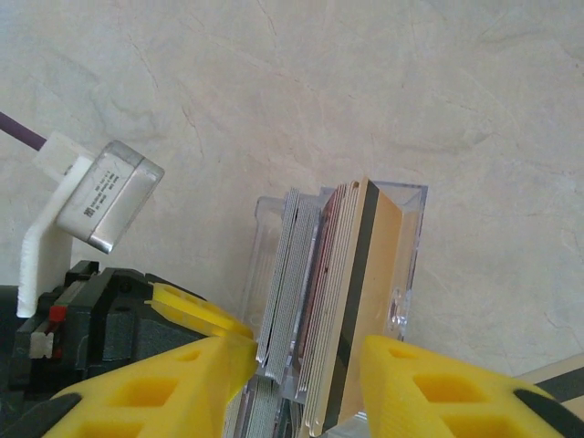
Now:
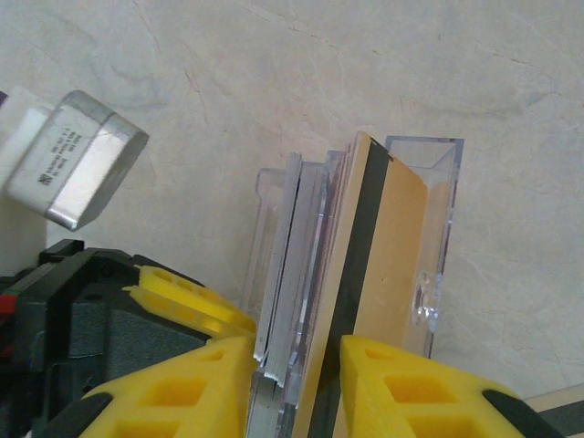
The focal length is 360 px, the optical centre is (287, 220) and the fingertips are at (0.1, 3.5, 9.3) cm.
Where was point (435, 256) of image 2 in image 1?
[406, 276]
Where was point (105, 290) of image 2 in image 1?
[130, 303]
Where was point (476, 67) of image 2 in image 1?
[433, 111]
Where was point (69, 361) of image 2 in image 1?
[102, 364]
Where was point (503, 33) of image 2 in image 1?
[453, 84]
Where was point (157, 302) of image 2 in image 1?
[173, 313]
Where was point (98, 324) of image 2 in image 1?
[127, 332]
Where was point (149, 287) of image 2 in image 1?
[164, 301]
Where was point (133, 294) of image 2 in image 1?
[154, 306]
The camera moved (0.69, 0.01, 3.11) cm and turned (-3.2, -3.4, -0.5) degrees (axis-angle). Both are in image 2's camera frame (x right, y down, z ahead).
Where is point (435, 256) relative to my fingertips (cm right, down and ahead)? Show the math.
Match in image 1: (406, 276)
Lens distortion: small
Corrected for the turn = (406, 276) rotated by (3.2, 3.4, 0.5) degrees = (429, 258)
Disparity in x = 429 - 435 = -6 px, too small to triangulate
Depth ≈ 12.4 cm
Right of the camera = (x - centre x) · depth / focal length = (435 - 287) · 12.4 / 360 = 5.1 cm
Down from the camera = (y - centre y) · depth / focal length = (256 - 220) · 12.4 / 360 = 1.2 cm
From the fingertips = (right, down, depth) - fingertips = (5.1, 1.2, 12.4) - (0.1, 3.5, 9.3) = (5.0, -2.3, 3.1) cm
Between the fingers? no
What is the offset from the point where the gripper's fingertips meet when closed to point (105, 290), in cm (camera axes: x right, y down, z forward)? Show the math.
Match in image 1: (130, 303)
Lens distortion: small
Corrected for the turn = (130, 303) rotated by (3.2, 3.4, 0.5) degrees = (156, 279)
Disparity in x = 156 - 105 = 51 px
Pixels from centre = 156 - 287 = -131 px
Depth = (focal length · move right - pixels from centre · move ahead) / disparity = (360 · 0.69 - (-131) · 3.11) / 51 = (248.4 - (-407.41)) / 51 = 655.81 / 51 = 12.9 cm
Right of the camera = (x - centre x) · depth / focal length = (105 - 287) · 12.9 / 360 = -6.5 cm
Down from the camera = (y - centre y) · depth / focal length = (290 - 220) · 12.9 / 360 = 2.5 cm
From the fingertips = (right, down, depth) - fingertips = (-6.5, 2.5, 12.9) - (0.1, 3.5, 9.3) = (-6.6, -1.0, 3.6) cm
Between the fingers? no
